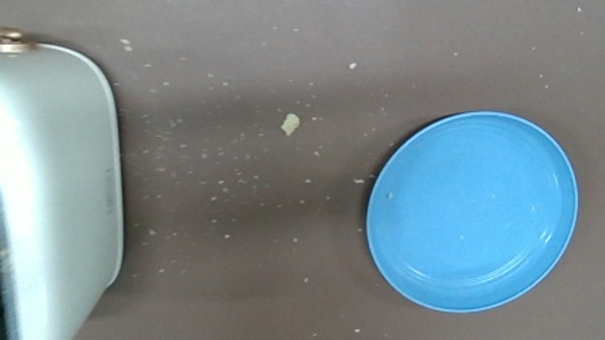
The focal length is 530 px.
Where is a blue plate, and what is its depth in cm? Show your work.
Pixel: (474, 211)
Edge pixels: (395, 288), (548, 135)
Apparent size = sqrt((548 - 395)^2 + (288 - 135)^2) = 216 px
Real size: about 19.9 cm
Distance from the camera = focal length * real size / apparent size = 530 * 19.9 / 216 = 48.8 cm
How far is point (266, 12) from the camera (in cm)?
44.7
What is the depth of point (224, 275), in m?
0.51
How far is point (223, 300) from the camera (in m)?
0.52
